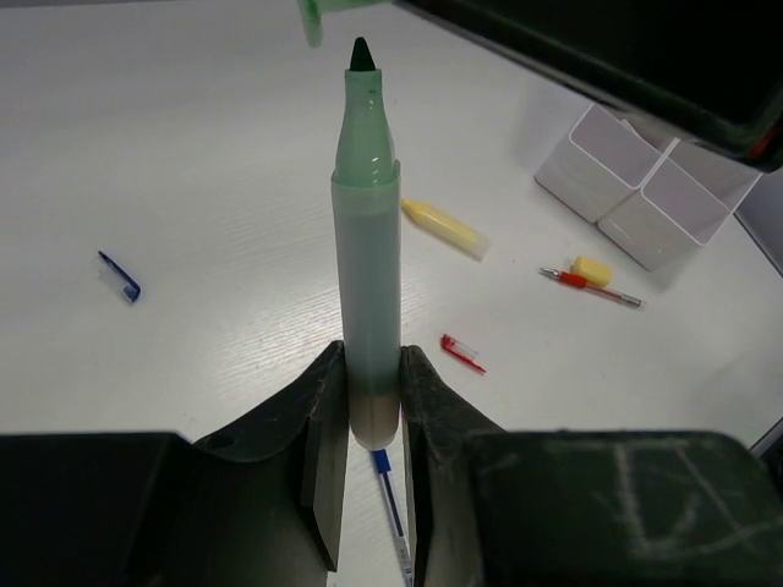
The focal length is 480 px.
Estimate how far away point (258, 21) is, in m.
0.532
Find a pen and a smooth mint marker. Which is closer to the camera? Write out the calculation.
Pen: pixel (379, 455), depth ≈ 4.0 cm
Smooth mint marker: pixel (365, 180), depth ≈ 9.0 cm
Depths: 4.0 < 9.0
Closer: pen
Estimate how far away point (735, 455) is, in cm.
3.2
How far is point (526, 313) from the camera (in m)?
0.479
